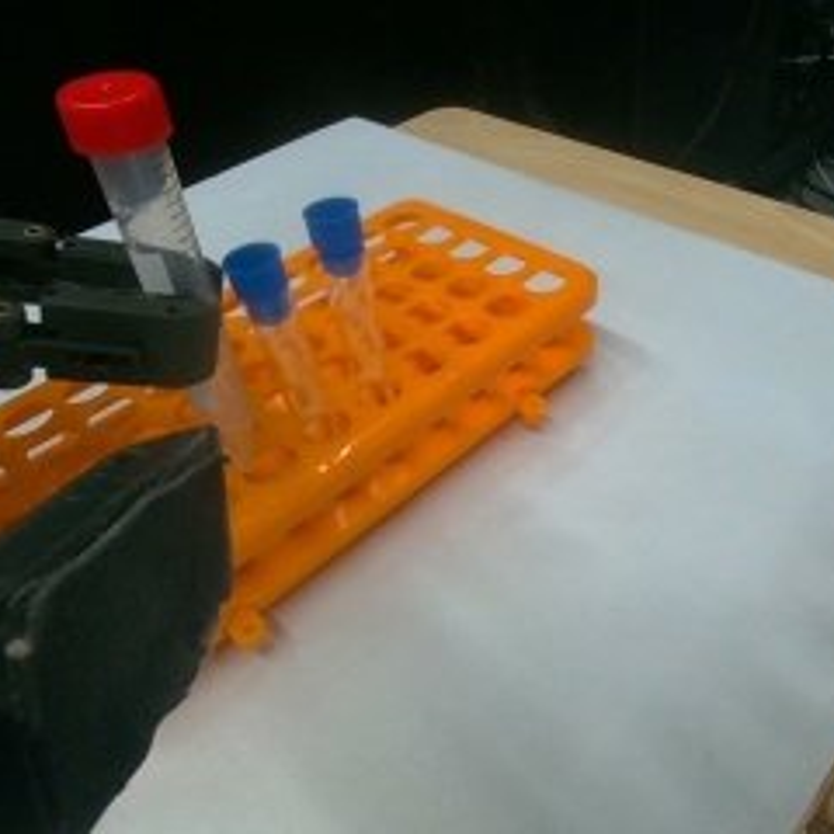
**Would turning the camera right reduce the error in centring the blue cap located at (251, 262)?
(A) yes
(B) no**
B

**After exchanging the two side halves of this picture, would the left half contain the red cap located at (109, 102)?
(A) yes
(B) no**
B

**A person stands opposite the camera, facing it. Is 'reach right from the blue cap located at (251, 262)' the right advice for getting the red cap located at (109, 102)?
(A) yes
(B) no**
A

